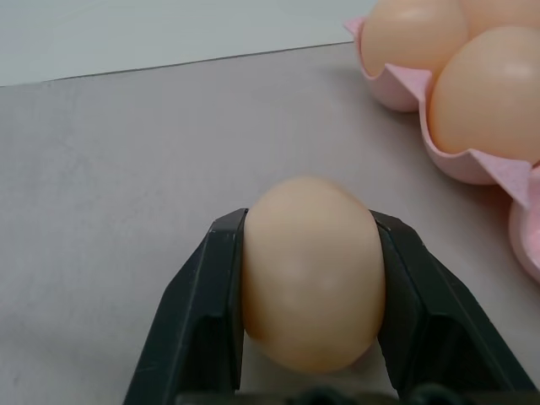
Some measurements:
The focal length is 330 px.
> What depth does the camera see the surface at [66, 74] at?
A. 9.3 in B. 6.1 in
B
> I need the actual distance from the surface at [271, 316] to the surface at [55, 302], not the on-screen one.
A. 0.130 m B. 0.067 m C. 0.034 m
B
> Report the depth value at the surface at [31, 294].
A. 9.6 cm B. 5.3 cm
A
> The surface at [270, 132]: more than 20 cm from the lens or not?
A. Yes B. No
B
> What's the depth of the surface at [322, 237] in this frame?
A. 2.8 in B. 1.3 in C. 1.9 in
A
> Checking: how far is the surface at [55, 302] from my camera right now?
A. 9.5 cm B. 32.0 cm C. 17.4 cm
A
